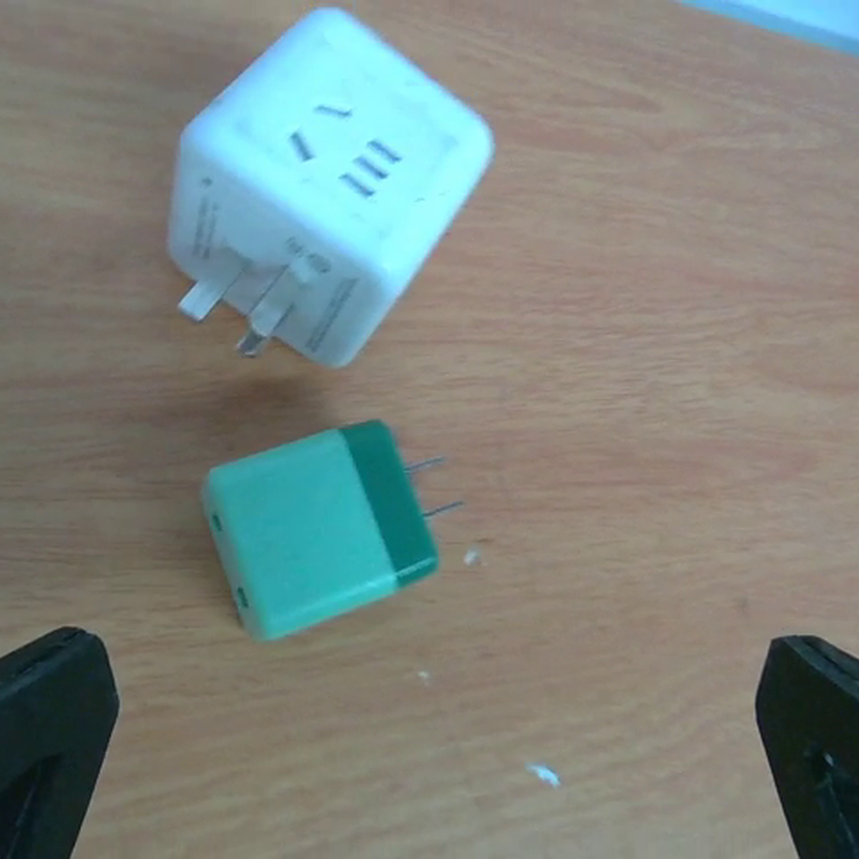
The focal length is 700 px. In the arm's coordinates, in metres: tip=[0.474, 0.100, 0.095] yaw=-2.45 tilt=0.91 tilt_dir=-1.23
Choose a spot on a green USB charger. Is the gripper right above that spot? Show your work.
Green USB charger: pixel (317, 519)
Spot straight below the gripper: (294, 685)
Gap right in the image ≈ -0.004 m
Gap up in the image ≈ 0.034 m
Image right, in the arm's axes = (cos(yaw), sin(yaw)) = (cos(-2.45), sin(-2.45)) = (-0.770, -0.638)
Image up, in the arm's axes = (-sin(yaw), cos(yaw)) = (0.638, -0.770)
Move = gap right × image right + gap up × image up = -0.004 × (-0.770, -0.638) + 0.034 × (0.638, -0.770) = (0.025, -0.024) m
Target = tip + move = (0.474, 0.100) + (0.025, -0.024) = (0.499, 0.076) m
Distance to move = √(0.025² + (-0.024)²) = 0.035 m
Lined up (within 0.02 m)? 0.035 ≥ 0.02, so no
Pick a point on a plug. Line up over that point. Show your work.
Plug: pixel (328, 169)
Spot straight below the gripper: (294, 685)
Gap right in the image ≈ -0.015 m, ignoring height (the point only appears right of the landing spot because of the viewpoint)
Gap up in the image ≈ 0.102 m
Image right, in the arm's axes = (cos(yaw), sin(yaw)) = (cos(-2.45), sin(-2.45)) = (-0.770, -0.638)
Image up, in the arm's axes = (-sin(yaw), cos(yaw)) = (0.638, -0.770)
Move = gap right × image right + gap up × image up = -0.015 × (-0.770, -0.638) + 0.102 × (0.638, -0.770) = (0.077, -0.069) m
Target = tip + move = (0.474, 0.100) + (0.077, -0.069) = (0.551, 0.031) m
Distance to move = √(0.077² + (-0.069)²) = 0.103 m
Lined up before the move (within 0.02 m)? 0.103 ≥ 0.02, so no
